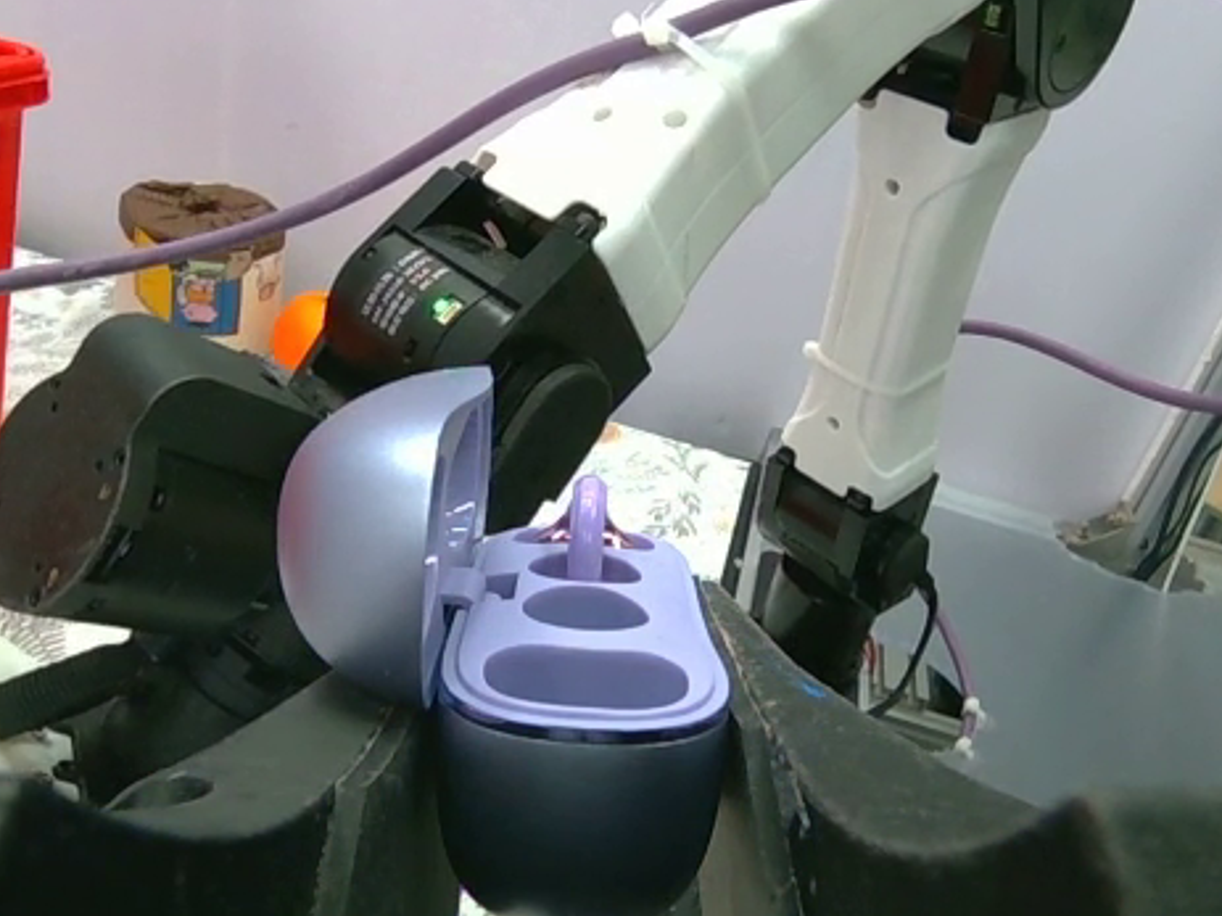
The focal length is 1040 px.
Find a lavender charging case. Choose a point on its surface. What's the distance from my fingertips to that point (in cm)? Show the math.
Where the fingertips would meet: at (582, 599), depth ≈ 14.9 cm
Lavender charging case: at (555, 650), depth ≈ 9.7 cm
Forward = object depth - fingertip depth = 9.7 - 14.9 = -5.2 cm
Right of the fingertips ≈ -0.2 cm
Down from the fingertips ≈ -0.1 cm
Total distance = √(forward² + right² + down²) = √((-5.2)² + (-0.2)² + (-0.1)²) = 5.2 cm
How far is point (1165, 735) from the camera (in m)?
0.63
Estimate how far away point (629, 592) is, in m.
0.11
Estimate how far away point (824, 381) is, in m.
0.49
